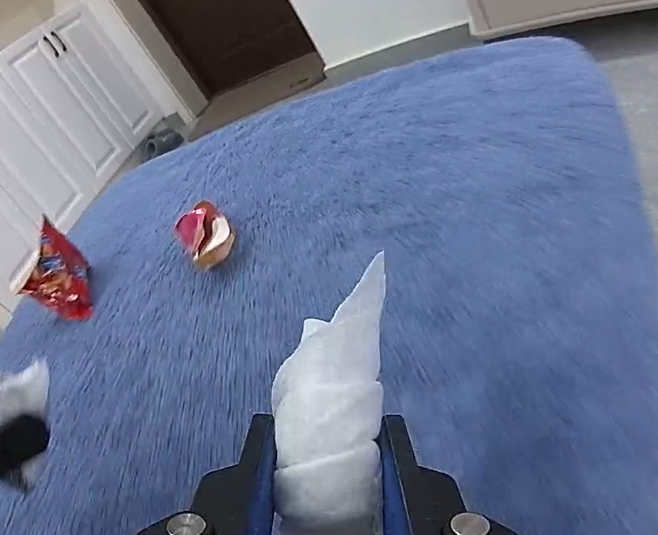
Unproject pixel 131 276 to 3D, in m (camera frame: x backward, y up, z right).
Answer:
(-0.376, -0.006, -0.156)

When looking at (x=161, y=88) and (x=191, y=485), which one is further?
(x=161, y=88)

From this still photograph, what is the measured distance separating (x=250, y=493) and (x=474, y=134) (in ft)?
0.844

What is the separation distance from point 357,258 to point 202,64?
264.9 cm

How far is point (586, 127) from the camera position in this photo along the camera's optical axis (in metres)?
0.244

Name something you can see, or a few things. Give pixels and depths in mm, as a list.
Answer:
- pink wrapper (205, 234): 315 mm
- red bag (61, 277): 383 mm
- white crumpled tissue (337, 383): 107 mm

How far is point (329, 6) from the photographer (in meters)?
1.620

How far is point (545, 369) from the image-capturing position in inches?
6.35

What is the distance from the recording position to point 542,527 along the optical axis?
123mm

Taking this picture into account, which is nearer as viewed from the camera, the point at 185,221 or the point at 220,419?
the point at 220,419

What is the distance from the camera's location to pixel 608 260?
178mm

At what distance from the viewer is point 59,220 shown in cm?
191.7

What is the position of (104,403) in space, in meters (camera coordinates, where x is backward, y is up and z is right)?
(-0.274, -0.081, -0.136)

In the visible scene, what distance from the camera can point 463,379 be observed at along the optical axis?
17.5 cm

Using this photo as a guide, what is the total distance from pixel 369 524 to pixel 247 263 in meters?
0.220

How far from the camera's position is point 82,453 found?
250mm

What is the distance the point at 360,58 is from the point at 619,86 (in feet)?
3.218

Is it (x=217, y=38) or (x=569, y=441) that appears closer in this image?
(x=569, y=441)
